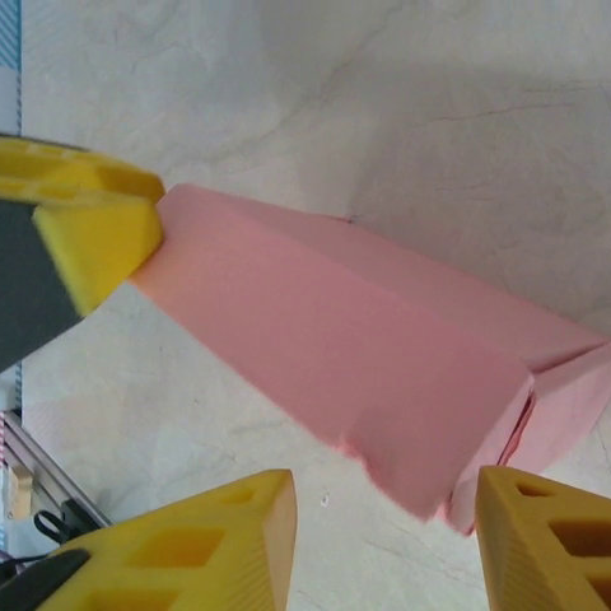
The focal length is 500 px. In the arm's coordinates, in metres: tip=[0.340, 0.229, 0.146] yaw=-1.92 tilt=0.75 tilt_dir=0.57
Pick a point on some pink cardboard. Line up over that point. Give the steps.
Pink cardboard: pixel (414, 365)
Going straight down, the gripper lands at: (423, 474)
Offset right in the image ≈ -0.008 m
Offset up in the image ≈ 0.020 m
Image right, in the arm's axes = (cos(yaw), sin(yaw)) = (cos(-1.92), sin(-1.92)) = (-0.342, -0.940)
Image up, in the arm's axes = (-sin(yaw), cos(yaw)) = (0.940, -0.342)
Move = offset right × image right + offset up × image up = -0.008 × (-0.342, -0.940) + 0.020 × (0.940, -0.342) = (0.022, 0.001) m
Goal = tip + move = (0.340, 0.229) + (0.022, 0.001) = (0.362, 0.230) m
Length of the move = √(0.022² + 0.001²) = 0.022 m
Lined up to begin with (within 0.02 m)? 0.022 ≥ 0.02, so no
